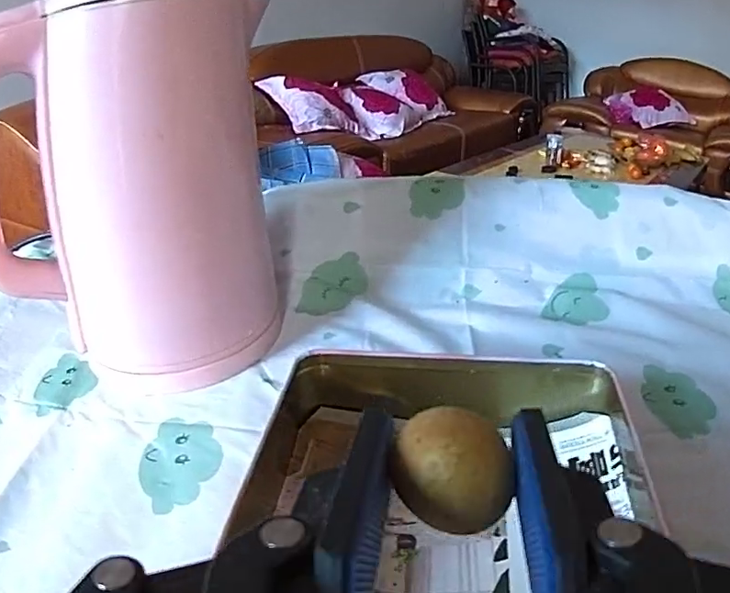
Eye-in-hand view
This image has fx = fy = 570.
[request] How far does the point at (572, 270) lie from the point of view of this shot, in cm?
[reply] approximately 40.3 centimetres
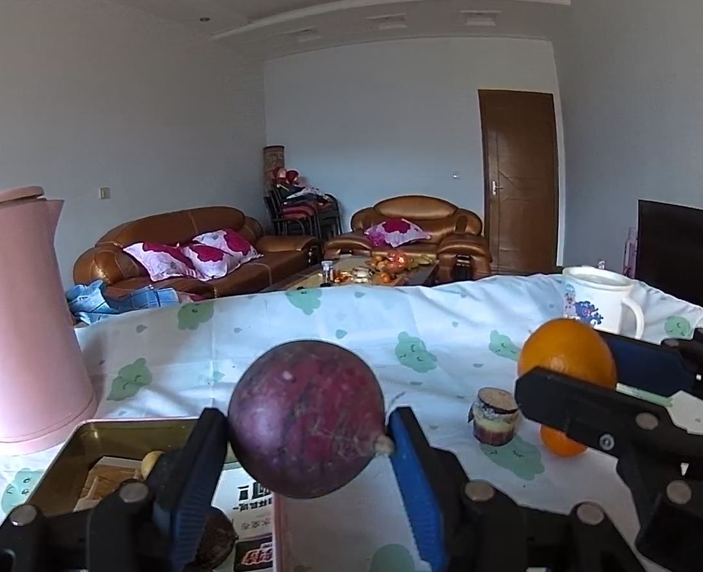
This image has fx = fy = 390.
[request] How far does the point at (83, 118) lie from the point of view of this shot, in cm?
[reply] approximately 215.7 centimetres
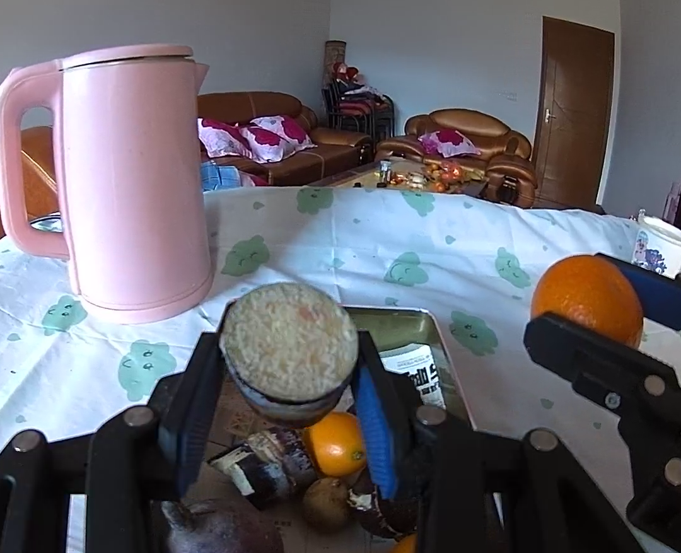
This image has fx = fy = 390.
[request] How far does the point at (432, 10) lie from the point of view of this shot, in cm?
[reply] approximately 354.7 centimetres
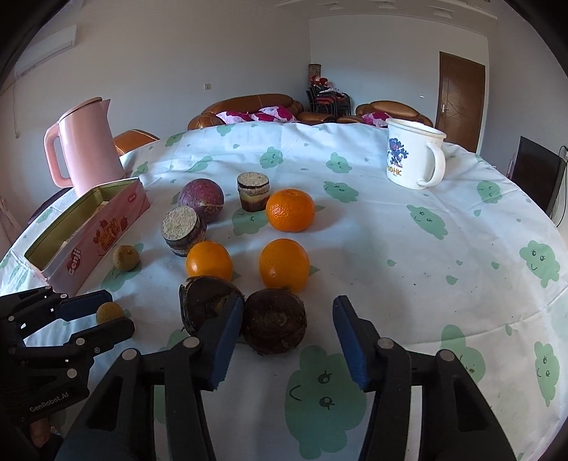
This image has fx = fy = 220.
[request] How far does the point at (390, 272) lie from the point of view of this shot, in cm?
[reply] approximately 16.0 centimetres
